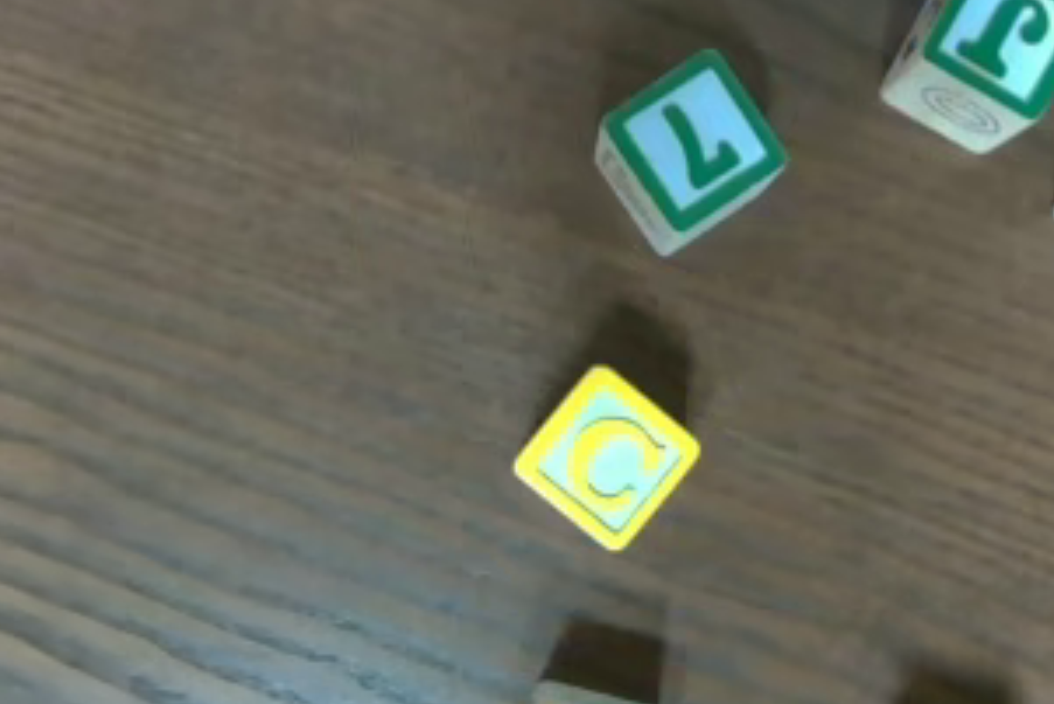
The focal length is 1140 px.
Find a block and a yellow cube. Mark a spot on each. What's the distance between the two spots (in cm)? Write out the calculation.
Block: pixel (999, 33), depth ≈ 24.6 cm
Yellow cube: pixel (611, 457), depth ≈ 24.3 cm
Difference across the image ≈ 12.5 cm
Depth difference = 24.6 - 24.3 = 0.3 cm
Total distance = sqrt(difference across the image^2 + depth difference^2) = sqrt(12.5^2 + 0.3^2) = 12.5 cm
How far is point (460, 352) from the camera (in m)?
0.272
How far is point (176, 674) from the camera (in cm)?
26.9
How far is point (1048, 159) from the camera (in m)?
0.278
